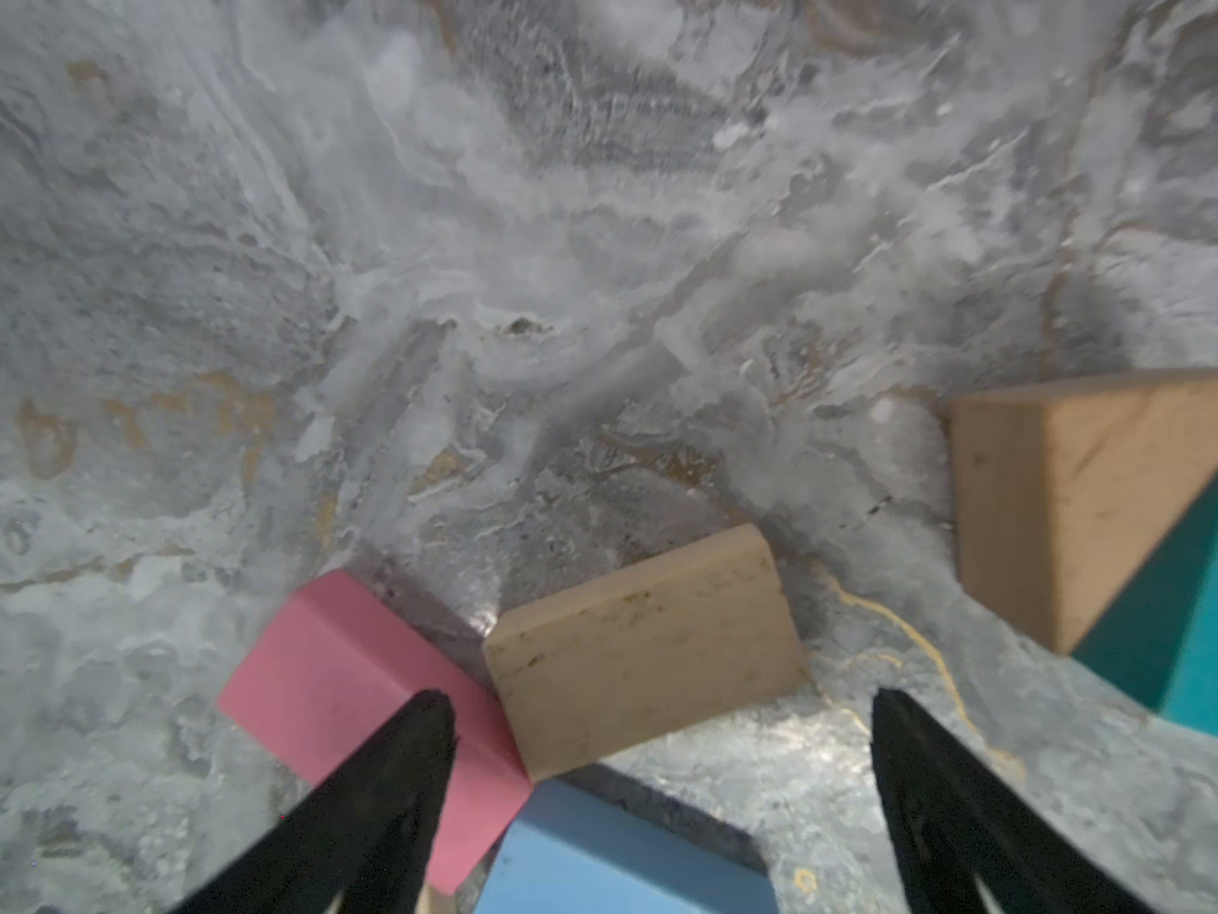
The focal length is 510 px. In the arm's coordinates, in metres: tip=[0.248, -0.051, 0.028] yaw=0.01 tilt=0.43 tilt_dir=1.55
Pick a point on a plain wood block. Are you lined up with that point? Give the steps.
Plain wood block: at (639, 648)
Spot straight below the gripper: (663, 702)
Gap right in the image: about -0.004 m
Gap up in the image: about 0.011 m
Image right, in the arm's axes = (cos(yaw), sin(yaw)) = (cos(0.01), sin(0.01)) = (1.000, 0.010)
Image up, in the arm's axes = (-sin(yaw), cos(yaw)) = (-0.010, 1.000)
Move = gap right * image right + gap up * image up = -0.004 * (1.000, 0.010) + 0.011 * (-0.010, 1.000) = (-0.004, 0.011) m
Goal = tip + move = (0.248, -0.051) + (-0.004, 0.011) = (0.244, -0.040) m
Length of the move = sqrt((-0.004)^2 + 0.011^2) = 0.012 m
Lined up (within 0.02 m)? 0.012 < 0.02, so yes
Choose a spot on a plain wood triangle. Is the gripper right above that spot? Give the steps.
Plain wood triangle: at (1075, 490)
Spot straight below the gripper: (663, 702)
Gap right in the image: about 0.068 m
Gap up in the image: about 0.042 m
Image right, in the arm's axes = (cos(yaw), sin(yaw)) = (cos(0.01), sin(0.01)) = (1.000, 0.010)
Image up, in the arm's axes = (-sin(yaw), cos(yaw)) = (-0.010, 1.000)
Move = gap right * image right + gap up * image up = 0.068 * (1.000, 0.010) + 0.042 * (-0.010, 1.000) = (0.068, 0.043) m
Goal = tip + move = (0.248, -0.051) + (0.068, 0.043) = (0.316, -0.008) m
Length of the move = sqrt(0.068^2 + 0.043^2) = 0.080 m
Lined up (within 0.02 m)? 0.080 >= 0.02, so no
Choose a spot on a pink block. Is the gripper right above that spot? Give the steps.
Pink block: at (338, 682)
Spot straight below the gripper: (663, 702)
Gap right in the image: about -0.064 m
Gap up in the image: about 0.005 m
Image right, in the arm's axes = (cos(yaw), sin(yaw)) = (cos(0.01), sin(0.01)) = (1.000, 0.010)
Image up, in the arm's axes = (-sin(yaw), cos(yaw)) = (-0.010, 1.000)
Move = gap right * image right + gap up * image up = -0.064 * (1.000, 0.010) + 0.005 * (-0.010, 1.000) = (-0.064, 0.004) m
Goal = tip + move = (0.248, -0.051) + (-0.064, 0.004) = (0.184, -0.047) m
Length of the move = sqrt((-0.064)^2 + 0.004^2) = 0.064 m
Lined up (within 0.02 m)? 0.064 >= 0.02, so no
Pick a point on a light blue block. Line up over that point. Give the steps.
Light blue block: at (614, 854)
Spot straight below the gripper: (663, 702)
Gap right in the image: about -0.009 m
Gap up in the image: about -0.031 m
Image right, in the arm's axes = (cos(yaw), sin(yaw)) = (cos(0.01), sin(0.01)) = (1.000, 0.010)
Image up, in the arm's axes = (-sin(yaw), cos(yaw)) = (-0.010, 1.000)
Move = gap right * image right + gap up * image up = -0.009 * (1.000, 0.010) + (-0.031) * (-0.010, 1.000) = (-0.009, -0.031) m
Goal = tip + move = (0.248, -0.051) + (-0.009, -0.031) = (0.239, -0.082) m
Length of the move = sqrt((-0.009)^2 + (-0.031)^2) = 0.032 m
Lined up to begin with (within 0.02 m)? 0.032 >= 0.02, so no
